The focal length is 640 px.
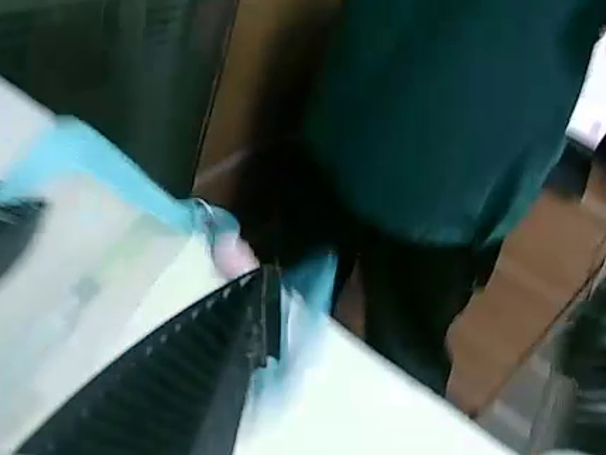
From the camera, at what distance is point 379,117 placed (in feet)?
2.82

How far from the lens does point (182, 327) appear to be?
11.4cm

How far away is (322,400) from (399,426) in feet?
0.22

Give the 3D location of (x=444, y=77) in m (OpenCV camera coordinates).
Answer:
(0.174, -0.185, 0.771)

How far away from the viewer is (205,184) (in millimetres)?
1396

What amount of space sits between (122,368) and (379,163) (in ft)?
2.62

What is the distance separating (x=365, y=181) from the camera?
3.009 feet

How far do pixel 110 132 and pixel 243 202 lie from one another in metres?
0.51

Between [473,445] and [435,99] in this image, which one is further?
[435,99]

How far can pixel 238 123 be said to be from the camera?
1378mm

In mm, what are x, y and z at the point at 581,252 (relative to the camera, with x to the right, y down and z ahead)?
(487, 43, 1110)

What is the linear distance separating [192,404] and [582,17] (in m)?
0.73

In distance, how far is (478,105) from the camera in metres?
0.77

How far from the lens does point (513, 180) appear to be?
81.8 centimetres

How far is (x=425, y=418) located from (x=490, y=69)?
41.7cm

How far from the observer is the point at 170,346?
0.11m

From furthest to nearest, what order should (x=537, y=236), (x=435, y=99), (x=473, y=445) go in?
(x=537, y=236)
(x=435, y=99)
(x=473, y=445)

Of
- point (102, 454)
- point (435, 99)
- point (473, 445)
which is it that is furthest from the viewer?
point (435, 99)

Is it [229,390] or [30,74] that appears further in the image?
[30,74]

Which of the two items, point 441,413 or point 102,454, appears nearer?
point 102,454

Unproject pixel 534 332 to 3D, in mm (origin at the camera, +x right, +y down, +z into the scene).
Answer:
(448, 203, 1238)

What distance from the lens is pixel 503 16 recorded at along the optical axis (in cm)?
70.6
